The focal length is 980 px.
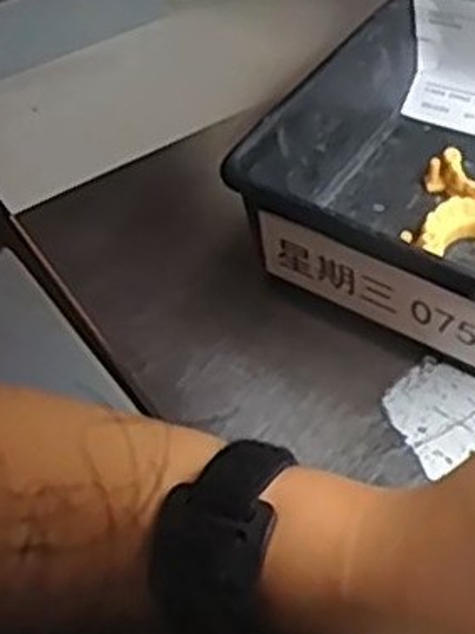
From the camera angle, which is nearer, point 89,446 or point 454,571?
point 454,571

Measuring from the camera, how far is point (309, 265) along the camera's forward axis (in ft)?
1.418

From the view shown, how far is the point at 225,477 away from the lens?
12.65 inches

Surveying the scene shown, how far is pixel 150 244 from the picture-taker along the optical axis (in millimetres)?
491

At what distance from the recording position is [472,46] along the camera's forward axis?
0.507 m

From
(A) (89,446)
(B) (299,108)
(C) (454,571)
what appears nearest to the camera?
(C) (454,571)

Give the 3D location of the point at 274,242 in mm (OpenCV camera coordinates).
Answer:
(16, -33, 433)

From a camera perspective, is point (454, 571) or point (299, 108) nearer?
point (454, 571)

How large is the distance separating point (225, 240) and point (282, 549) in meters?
0.215

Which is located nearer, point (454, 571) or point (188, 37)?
point (454, 571)

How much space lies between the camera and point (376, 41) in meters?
0.490

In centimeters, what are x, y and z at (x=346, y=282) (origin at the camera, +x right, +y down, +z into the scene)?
(4.7, -1.5, 42.4)

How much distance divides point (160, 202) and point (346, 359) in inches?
5.52

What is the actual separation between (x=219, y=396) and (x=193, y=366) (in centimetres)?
2.1

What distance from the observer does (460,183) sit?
475 mm

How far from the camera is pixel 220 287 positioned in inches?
18.46

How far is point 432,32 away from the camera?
51.6 cm

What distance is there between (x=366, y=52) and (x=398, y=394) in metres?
0.181

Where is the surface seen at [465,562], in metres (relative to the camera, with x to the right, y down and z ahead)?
(0.061, 0.065, 0.275)

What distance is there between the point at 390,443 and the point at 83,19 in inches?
13.80

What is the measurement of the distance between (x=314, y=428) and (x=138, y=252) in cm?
13.7

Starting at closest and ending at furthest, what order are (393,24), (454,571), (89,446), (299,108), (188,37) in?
(454,571) → (89,446) → (299,108) → (393,24) → (188,37)

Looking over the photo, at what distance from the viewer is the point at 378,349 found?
1.421ft
